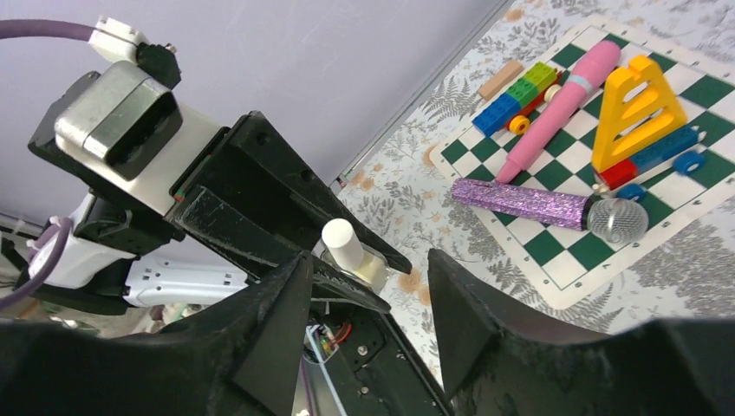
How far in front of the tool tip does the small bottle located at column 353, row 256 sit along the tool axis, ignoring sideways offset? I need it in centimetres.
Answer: 2.5 centimetres
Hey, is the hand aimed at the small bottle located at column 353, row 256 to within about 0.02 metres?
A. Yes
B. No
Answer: B
